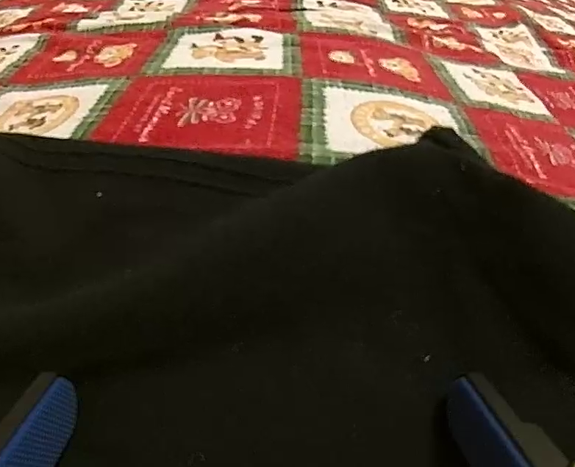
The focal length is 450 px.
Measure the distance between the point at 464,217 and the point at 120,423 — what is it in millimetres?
113

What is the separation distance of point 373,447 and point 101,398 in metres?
0.068

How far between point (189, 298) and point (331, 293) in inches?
1.47

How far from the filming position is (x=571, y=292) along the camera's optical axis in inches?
4.54

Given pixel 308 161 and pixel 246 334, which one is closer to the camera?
pixel 246 334

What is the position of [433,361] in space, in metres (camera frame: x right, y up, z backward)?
(0.040, -0.034, -0.114)

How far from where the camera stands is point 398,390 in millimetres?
107

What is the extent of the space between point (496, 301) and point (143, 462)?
0.107 metres

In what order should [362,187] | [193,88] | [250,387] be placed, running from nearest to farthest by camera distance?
[250,387], [362,187], [193,88]

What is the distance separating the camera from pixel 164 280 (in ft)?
0.370

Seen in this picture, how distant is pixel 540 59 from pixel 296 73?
274mm

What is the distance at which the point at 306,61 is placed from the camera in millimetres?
267

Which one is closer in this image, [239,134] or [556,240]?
[556,240]

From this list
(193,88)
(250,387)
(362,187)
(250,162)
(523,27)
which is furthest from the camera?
(523,27)

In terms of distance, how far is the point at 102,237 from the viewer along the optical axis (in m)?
0.135

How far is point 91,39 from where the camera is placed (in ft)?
0.988

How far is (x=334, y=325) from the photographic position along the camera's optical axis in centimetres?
11.7

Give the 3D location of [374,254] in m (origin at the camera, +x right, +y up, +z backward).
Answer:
(0.024, -0.006, -0.125)

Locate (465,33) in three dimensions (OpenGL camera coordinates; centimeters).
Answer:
(17.9, 19.9, -39.3)

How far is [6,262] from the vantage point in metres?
0.124

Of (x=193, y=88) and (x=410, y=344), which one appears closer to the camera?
(x=410, y=344)

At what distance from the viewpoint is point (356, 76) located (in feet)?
0.848

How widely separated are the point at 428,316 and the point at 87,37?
319 millimetres
